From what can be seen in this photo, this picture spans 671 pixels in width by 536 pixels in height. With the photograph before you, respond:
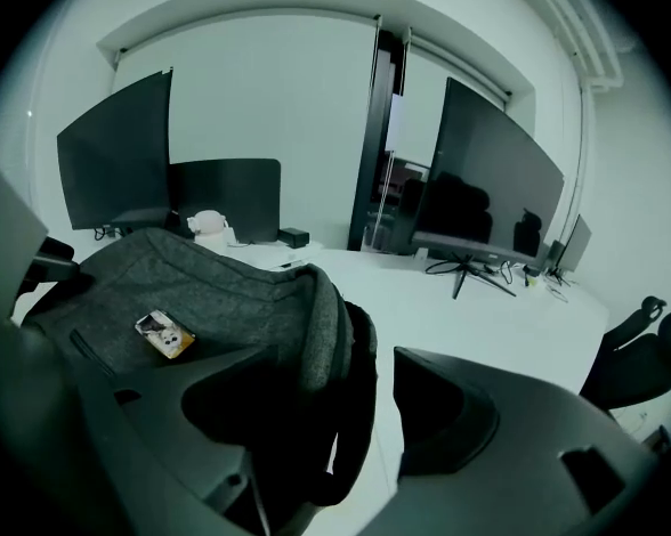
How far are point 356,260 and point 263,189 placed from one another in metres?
0.327

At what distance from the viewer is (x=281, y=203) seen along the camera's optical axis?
62.3 centimetres

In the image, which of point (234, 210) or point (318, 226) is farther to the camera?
point (318, 226)

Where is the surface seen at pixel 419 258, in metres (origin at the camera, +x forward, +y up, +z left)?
(0.560, 0.033, -0.288)

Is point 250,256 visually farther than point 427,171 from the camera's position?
No

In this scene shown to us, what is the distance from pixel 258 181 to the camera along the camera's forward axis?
410mm

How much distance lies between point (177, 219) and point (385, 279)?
0.523 meters

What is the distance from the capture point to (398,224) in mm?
500

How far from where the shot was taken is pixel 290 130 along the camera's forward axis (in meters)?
0.504

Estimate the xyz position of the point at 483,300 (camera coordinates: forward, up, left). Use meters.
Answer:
(0.384, -0.089, -0.402)

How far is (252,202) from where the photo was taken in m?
0.434

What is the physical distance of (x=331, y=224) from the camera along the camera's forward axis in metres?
0.689

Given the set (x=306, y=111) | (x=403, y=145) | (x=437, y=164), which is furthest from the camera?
(x=403, y=145)

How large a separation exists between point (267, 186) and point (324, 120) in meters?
0.349

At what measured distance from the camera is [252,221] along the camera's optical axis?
46.1 centimetres

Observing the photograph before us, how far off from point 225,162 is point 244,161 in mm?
56

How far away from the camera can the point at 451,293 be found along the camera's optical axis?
0.398m
